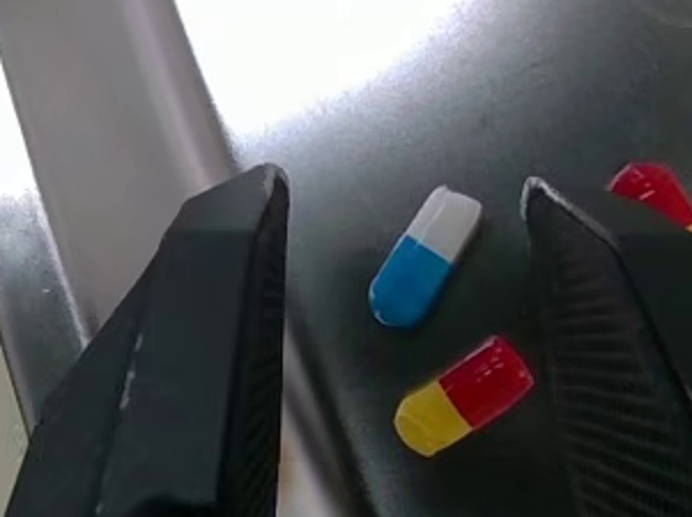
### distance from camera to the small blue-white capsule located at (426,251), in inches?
About 4.7 in from the camera.

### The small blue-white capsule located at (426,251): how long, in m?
Maybe 0.020 m.

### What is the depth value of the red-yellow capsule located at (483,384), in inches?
Close to 4.5 in.

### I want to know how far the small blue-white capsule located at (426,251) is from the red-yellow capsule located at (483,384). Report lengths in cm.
My estimate is 1.9 cm.

